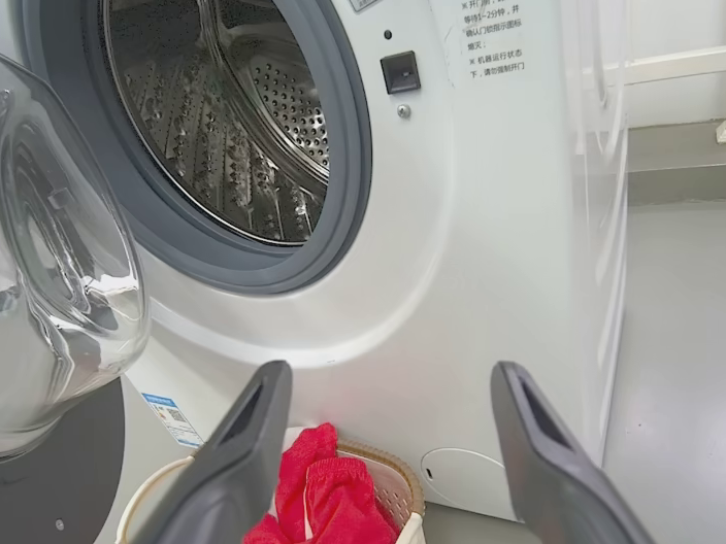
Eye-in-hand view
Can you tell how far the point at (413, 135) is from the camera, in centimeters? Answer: 33.8 centimeters
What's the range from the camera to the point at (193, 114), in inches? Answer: 25.5 inches
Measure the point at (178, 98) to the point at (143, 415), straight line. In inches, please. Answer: 22.7 inches
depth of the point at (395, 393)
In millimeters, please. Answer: 463 millimeters
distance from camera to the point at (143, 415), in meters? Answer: 0.907 meters
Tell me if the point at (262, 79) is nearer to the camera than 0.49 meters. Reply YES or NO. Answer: NO
